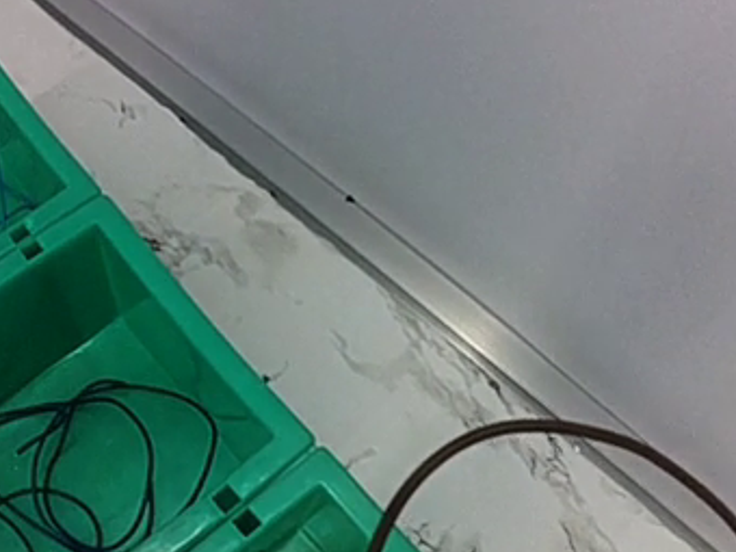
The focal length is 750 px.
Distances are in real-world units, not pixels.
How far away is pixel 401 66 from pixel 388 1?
0.029 m

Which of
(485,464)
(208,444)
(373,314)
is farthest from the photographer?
(373,314)

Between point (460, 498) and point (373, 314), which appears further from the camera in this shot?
point (373, 314)

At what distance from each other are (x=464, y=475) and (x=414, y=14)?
0.635 ft

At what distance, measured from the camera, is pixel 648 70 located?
222 millimetres

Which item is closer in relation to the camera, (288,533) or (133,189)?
(288,533)

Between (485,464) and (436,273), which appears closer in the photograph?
(485,464)

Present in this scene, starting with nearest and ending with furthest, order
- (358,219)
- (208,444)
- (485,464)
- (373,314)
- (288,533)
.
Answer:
(288,533), (208,444), (485,464), (373,314), (358,219)

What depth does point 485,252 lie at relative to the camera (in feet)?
1.111

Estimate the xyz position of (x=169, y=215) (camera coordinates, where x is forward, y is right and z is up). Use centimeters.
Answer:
(35.6, -9.7, 3.0)

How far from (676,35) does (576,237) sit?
0.341 feet

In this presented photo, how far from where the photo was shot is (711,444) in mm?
314

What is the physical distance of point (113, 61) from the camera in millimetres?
402

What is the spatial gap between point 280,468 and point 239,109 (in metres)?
0.235

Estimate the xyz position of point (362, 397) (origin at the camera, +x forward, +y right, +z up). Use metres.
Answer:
(0.328, -0.002, -0.054)

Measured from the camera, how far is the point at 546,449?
33.0 centimetres

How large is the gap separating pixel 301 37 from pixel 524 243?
13.5 centimetres

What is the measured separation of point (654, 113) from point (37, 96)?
317 mm

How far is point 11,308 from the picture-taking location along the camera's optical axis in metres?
0.252

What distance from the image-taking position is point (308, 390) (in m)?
0.325

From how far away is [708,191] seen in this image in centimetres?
23.5

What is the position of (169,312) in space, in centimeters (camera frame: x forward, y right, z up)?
(24.6, -6.7, -1.2)

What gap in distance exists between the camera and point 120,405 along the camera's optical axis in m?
0.288
